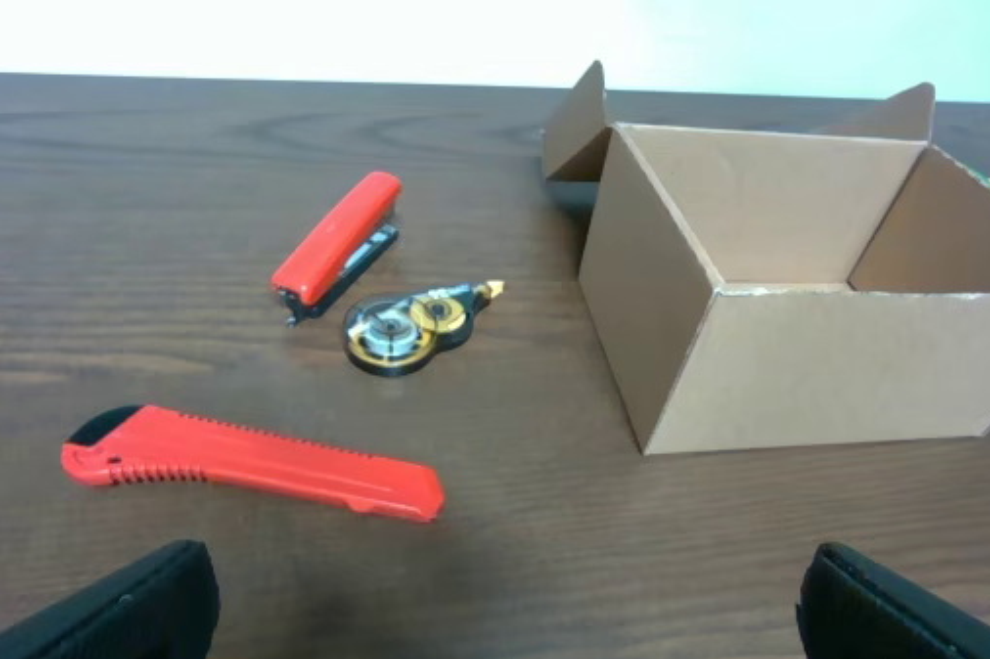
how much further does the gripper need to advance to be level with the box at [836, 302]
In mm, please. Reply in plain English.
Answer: The fingertips would come level with the box after a forward move of 152 mm.
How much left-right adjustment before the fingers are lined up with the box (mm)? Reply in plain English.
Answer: Laterally, the box lies away from the gripper tips by 125 mm right.
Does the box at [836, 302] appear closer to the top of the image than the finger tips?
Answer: Yes.
